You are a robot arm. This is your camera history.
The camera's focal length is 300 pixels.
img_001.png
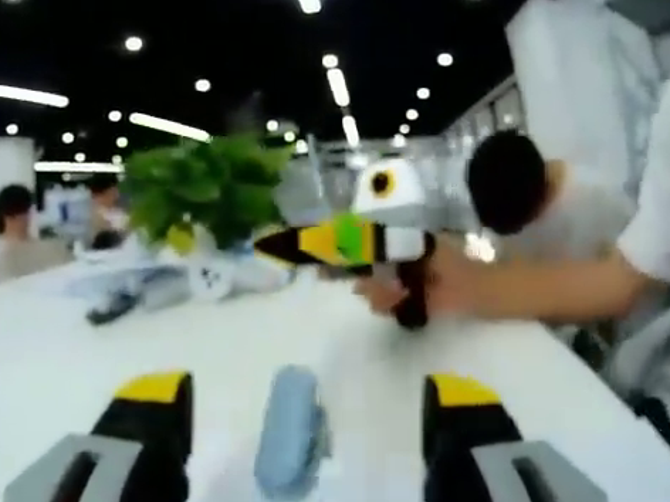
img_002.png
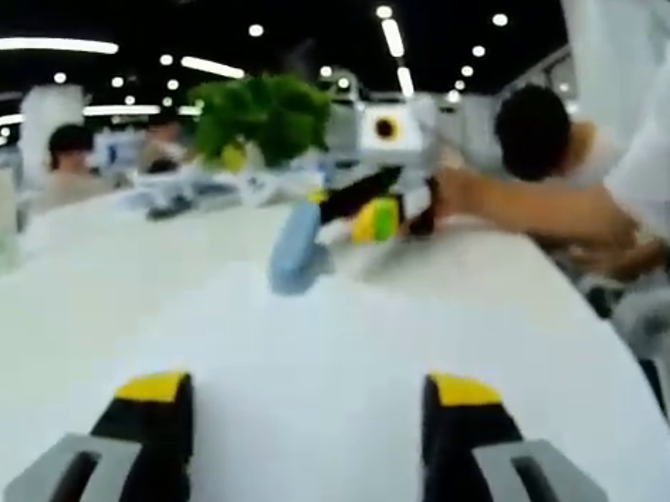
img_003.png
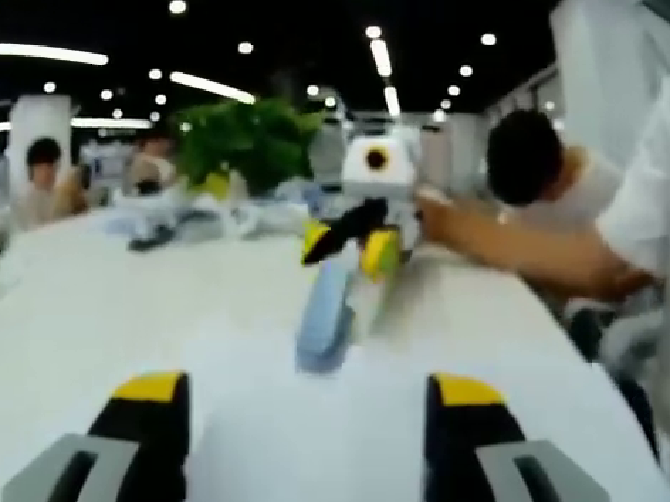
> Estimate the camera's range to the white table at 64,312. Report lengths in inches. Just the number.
8.1
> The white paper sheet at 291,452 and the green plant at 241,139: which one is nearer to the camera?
white paper sheet
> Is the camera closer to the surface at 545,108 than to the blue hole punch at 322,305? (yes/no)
no
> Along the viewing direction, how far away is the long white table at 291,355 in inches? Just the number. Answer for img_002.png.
5.8
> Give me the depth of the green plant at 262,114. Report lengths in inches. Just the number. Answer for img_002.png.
18.8
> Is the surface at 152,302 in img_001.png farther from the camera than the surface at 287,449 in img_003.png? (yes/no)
yes
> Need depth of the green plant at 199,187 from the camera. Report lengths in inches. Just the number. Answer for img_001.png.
16.0
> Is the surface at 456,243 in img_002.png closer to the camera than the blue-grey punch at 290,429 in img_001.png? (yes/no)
no
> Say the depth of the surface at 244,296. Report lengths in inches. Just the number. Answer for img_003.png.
11.0
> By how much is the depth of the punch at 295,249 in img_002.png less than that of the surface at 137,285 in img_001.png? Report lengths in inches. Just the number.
8.3
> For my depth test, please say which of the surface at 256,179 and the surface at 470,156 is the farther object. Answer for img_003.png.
surface at 470,156
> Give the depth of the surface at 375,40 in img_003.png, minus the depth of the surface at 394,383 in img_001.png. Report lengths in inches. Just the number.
127.8
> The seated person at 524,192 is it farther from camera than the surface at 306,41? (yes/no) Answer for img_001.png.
no
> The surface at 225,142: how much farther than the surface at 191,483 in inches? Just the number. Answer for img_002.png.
18.8
